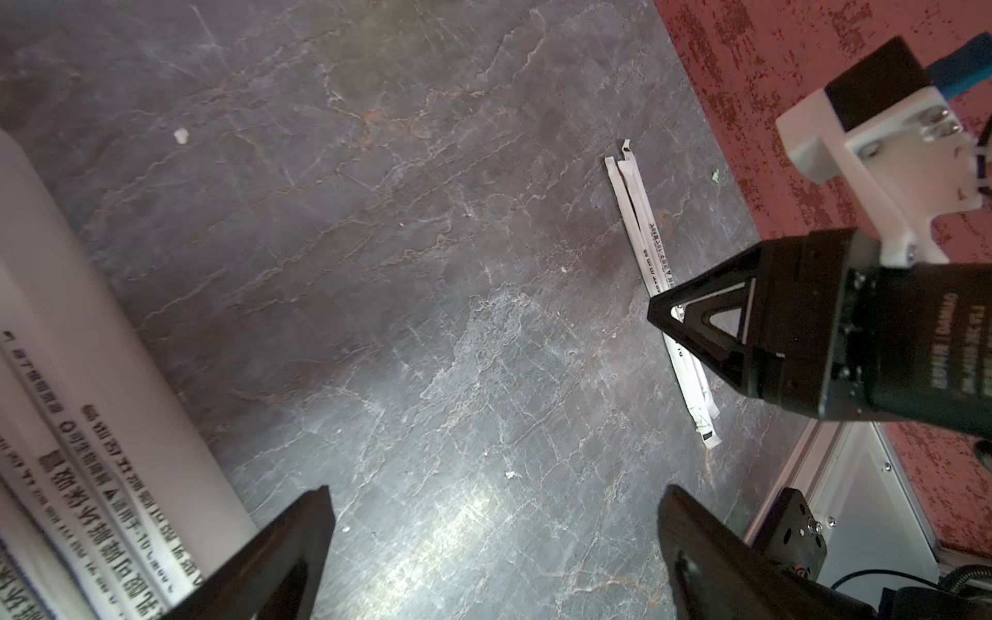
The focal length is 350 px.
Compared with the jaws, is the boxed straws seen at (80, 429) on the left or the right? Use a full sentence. To reach the boxed straws seen at (80, 429), the hand has to go left.
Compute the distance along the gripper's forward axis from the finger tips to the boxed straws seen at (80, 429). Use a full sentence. Counting only the direction the gripper points, the boxed straws seen at (80, 429) is ahead of the jaw tips by 0.038m.
